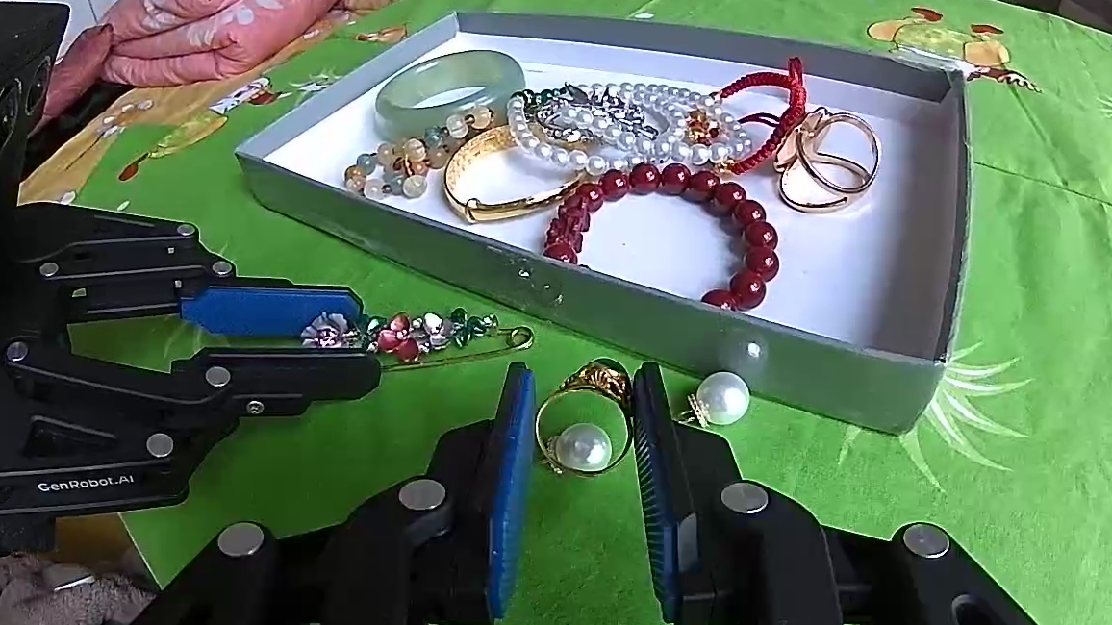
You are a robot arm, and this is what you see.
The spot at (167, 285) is 4.0 centimetres above the bed.
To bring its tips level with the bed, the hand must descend 2.4 centimetres.
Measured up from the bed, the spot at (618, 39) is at 2.0 centimetres.
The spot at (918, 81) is 2.5 centimetres above the bed.
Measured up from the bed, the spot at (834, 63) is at 2.4 centimetres.
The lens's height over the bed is 13.4 centimetres.
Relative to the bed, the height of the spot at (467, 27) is 2.2 centimetres.
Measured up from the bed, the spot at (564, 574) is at 0.0 centimetres.
